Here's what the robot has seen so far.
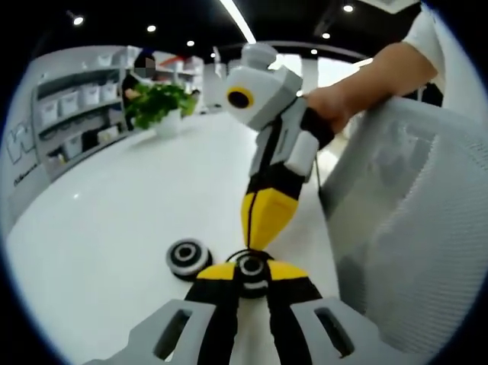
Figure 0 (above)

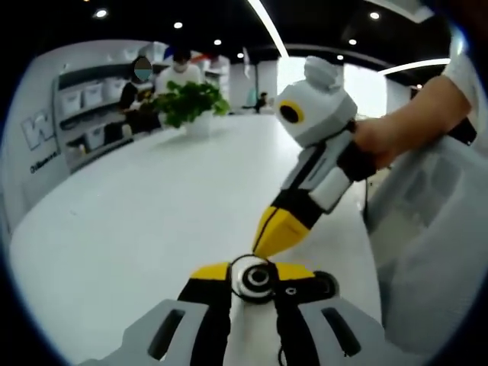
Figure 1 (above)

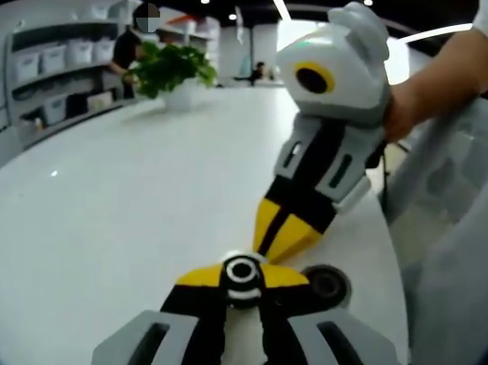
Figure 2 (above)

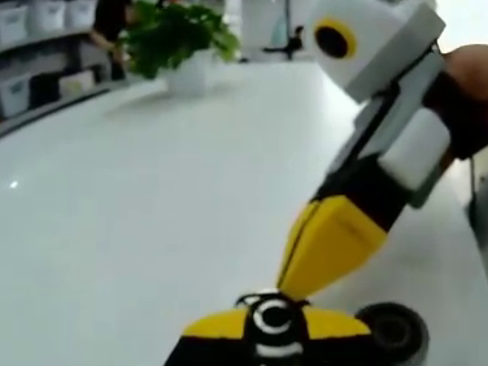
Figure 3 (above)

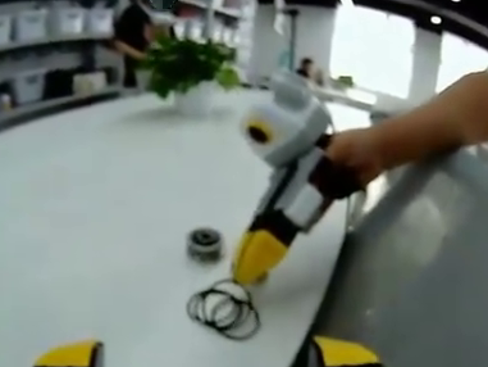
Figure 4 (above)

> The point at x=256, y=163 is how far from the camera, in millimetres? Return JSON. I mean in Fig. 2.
{"result_mm": 306}
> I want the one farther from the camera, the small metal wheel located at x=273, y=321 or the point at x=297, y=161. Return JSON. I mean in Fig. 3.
{"result": "point at x=297, y=161"}
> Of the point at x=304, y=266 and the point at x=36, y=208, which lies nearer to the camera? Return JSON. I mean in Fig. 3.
{"result": "point at x=304, y=266"}
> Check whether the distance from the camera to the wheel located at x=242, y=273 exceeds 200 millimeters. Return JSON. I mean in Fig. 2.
{"result": false}
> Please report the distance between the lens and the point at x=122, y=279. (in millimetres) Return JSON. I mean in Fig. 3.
{"result_mm": 172}
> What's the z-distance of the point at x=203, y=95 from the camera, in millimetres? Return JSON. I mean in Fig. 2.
{"result_mm": 1115}
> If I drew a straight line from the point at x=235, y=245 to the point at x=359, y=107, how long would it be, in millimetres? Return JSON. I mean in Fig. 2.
{"result_mm": 146}
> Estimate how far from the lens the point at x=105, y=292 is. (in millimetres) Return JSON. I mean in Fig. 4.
{"result_mm": 224}
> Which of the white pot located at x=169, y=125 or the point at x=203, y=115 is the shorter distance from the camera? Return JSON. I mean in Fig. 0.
{"result": "white pot located at x=169, y=125"}
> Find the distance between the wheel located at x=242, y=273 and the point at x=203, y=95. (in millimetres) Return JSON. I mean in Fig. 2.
{"result_mm": 1185}
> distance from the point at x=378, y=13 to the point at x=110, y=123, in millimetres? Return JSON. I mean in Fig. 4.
{"result_mm": 4918}
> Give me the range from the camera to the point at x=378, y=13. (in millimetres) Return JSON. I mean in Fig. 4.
{"result_mm": 3655}
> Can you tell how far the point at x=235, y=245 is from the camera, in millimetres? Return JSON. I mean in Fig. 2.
{"result_mm": 167}
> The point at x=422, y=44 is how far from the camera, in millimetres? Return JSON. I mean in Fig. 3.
{"result_mm": 104}
